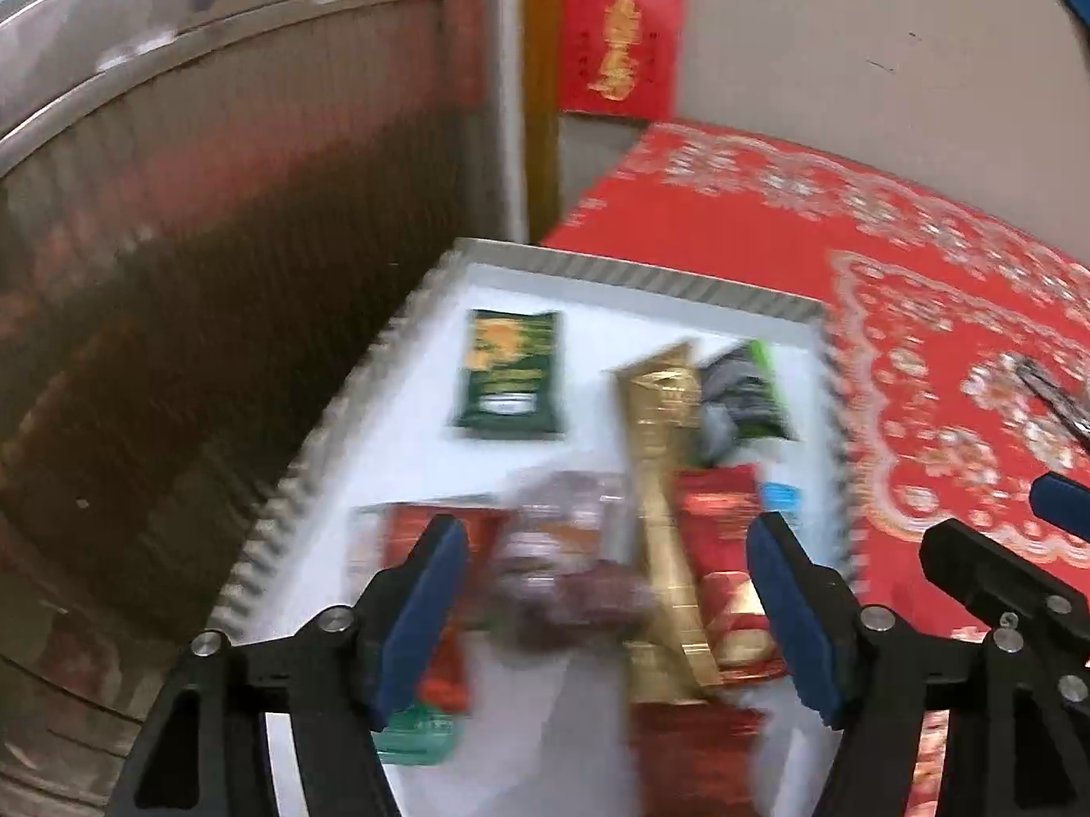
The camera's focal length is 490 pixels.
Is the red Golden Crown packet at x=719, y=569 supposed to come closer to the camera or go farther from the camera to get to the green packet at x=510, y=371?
farther
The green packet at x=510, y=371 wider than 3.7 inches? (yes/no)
no
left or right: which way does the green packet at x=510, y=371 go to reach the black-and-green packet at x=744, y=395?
right
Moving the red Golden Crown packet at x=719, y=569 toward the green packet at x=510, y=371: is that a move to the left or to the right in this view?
left
